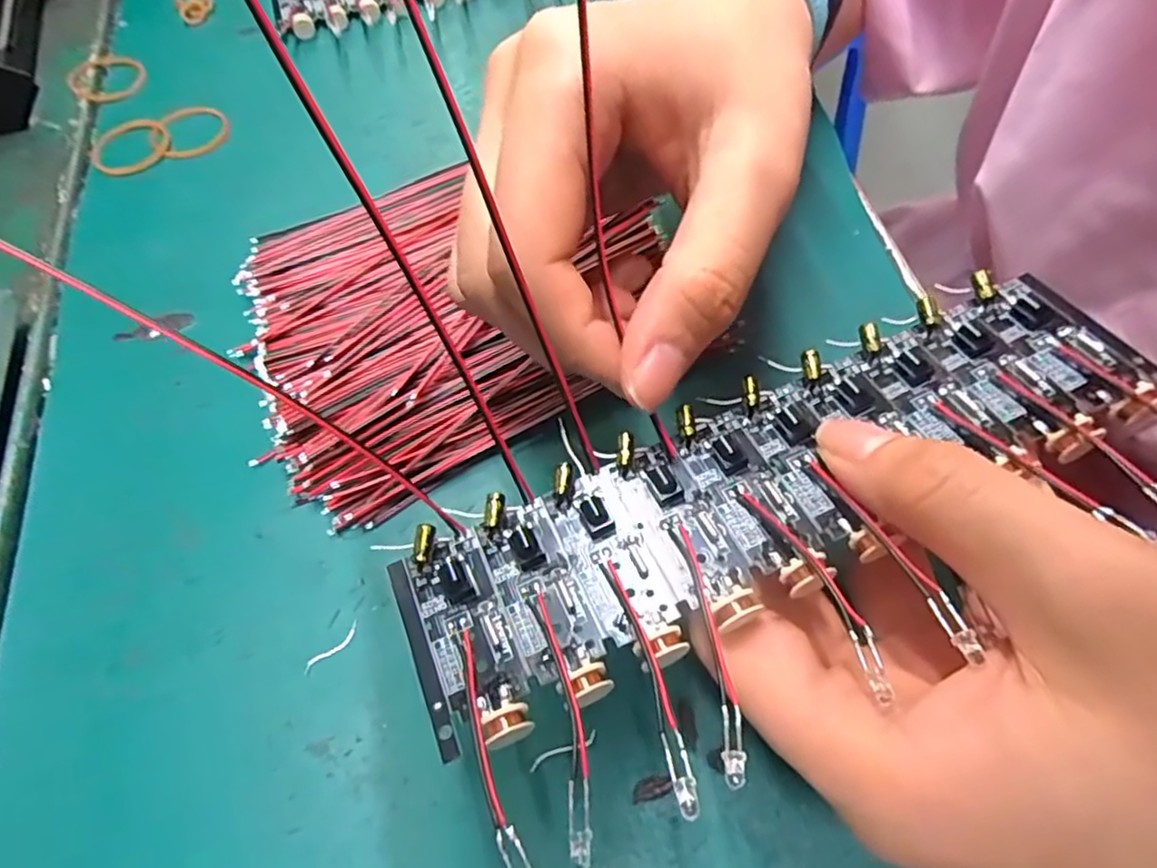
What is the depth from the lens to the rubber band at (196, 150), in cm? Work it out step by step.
Edges: (160, 123), (231, 124)
Actual size across the line of sight ≈ 3.0 cm
Apparent size = √((231 − 160)² + (124 − 123)²) = 71 px
Focal length ≈ 670 px
Distance = focal length × actual size / apparent size = 670 × 3.0 / 71 = 28.3 cm
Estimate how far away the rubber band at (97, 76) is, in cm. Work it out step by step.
Edges: (68, 84), (147, 72)
Actual size across the line of sight ≈ 3.6 cm
Apparent size = √((147 − 68)² + (84 − 72)²) = 80 px
Distance = focal length × actual size / apparent size = 670 × 3.6 / 80 = 30.1 cm
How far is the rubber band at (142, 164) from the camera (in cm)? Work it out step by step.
Edges: (90, 161), (170, 135)
Actual size across the line of sight ≈ 3.5 cm
Apparent size = √((170 − 90)² + (161 − 135)²) = 84 px
Distance = focal length × actual size / apparent size = 670 × 3.5 / 84 = 27.9 cm
